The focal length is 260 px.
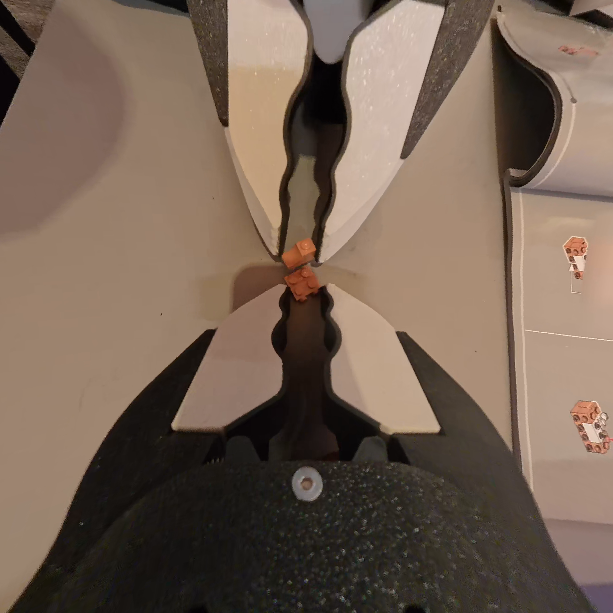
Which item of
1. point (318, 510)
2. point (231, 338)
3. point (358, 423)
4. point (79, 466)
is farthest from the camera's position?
point (79, 466)

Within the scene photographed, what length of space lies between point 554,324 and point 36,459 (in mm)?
282

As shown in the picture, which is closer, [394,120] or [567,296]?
[394,120]

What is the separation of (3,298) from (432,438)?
0.211m

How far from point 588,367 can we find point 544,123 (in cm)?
16.2

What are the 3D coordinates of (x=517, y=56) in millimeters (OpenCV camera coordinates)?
(137, -162, 167)

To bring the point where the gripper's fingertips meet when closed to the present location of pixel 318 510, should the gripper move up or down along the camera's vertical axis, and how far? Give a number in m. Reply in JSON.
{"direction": "down", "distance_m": 0.046}

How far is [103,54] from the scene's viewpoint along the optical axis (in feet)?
0.562

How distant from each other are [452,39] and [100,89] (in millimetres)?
206

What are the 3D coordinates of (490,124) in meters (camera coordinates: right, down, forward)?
(0.125, -0.124, 0.175)

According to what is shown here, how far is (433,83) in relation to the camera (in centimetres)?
8.8

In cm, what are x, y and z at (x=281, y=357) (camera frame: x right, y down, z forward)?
(-1.4, 2.8, 14.0)

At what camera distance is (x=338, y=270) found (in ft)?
0.496

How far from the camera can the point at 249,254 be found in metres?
0.151

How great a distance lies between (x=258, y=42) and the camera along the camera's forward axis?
0.084 m

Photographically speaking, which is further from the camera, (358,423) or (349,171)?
(349,171)

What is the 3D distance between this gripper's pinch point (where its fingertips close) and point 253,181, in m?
0.061

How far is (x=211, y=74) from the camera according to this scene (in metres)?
0.089

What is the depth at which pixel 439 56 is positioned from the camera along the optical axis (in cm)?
8.5

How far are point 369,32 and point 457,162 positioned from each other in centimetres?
11.7

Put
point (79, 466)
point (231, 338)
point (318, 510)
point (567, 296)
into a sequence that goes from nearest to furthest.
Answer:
point (318, 510) → point (231, 338) → point (79, 466) → point (567, 296)

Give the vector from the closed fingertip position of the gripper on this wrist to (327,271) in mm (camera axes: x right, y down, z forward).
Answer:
(13, -11, 7)

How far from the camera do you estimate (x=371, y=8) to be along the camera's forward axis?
9.3cm

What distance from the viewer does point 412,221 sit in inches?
6.26

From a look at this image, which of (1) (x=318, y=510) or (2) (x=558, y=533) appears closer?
(1) (x=318, y=510)

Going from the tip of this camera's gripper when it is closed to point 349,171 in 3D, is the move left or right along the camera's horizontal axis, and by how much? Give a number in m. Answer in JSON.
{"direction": "right", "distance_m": 0.017}

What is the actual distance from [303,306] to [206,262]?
6.1cm
